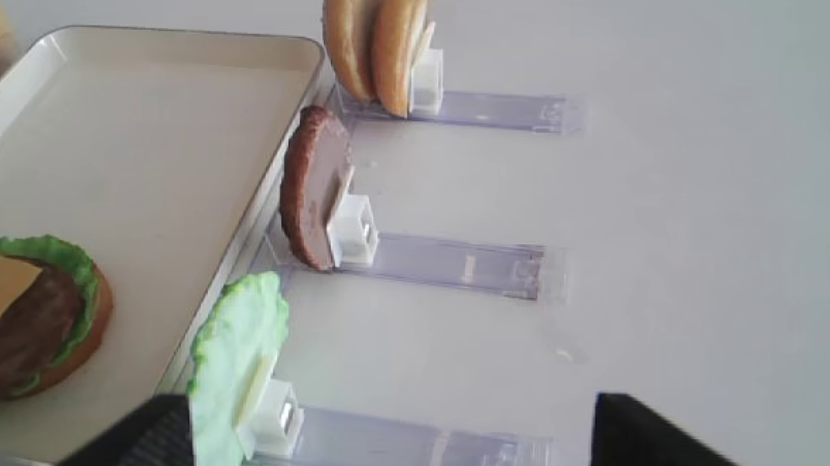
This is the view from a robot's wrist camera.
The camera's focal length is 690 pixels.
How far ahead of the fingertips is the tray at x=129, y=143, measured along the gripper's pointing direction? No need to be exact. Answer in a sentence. The along-axis distance from the fingertips to the tray at x=129, y=143 works out to 36 cm.
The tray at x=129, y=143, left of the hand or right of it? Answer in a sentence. To bring the tool in line with the tray at x=129, y=143, nudge it left.
